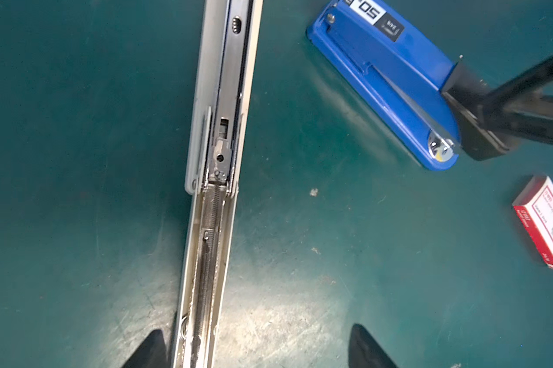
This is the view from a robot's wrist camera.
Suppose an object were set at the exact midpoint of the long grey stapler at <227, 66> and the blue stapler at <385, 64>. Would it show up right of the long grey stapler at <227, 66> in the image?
yes
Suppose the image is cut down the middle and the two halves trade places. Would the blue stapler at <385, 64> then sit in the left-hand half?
yes
